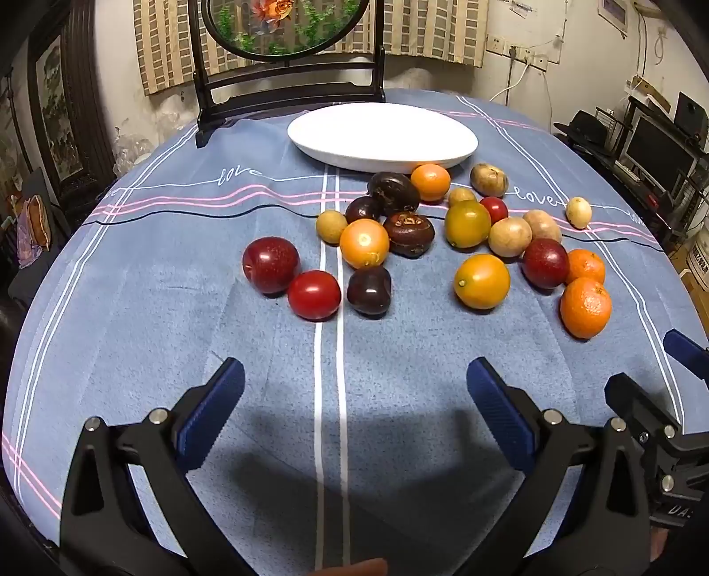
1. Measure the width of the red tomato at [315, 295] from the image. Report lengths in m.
About 0.033 m
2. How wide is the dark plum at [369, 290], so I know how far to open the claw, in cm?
About 2.7 cm
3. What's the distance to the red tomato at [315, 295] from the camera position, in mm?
About 159 mm
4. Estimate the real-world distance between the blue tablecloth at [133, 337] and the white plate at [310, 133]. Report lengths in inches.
About 13.3 in
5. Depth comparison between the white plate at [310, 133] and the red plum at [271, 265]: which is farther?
The white plate
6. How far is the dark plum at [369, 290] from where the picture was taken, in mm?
About 163 mm
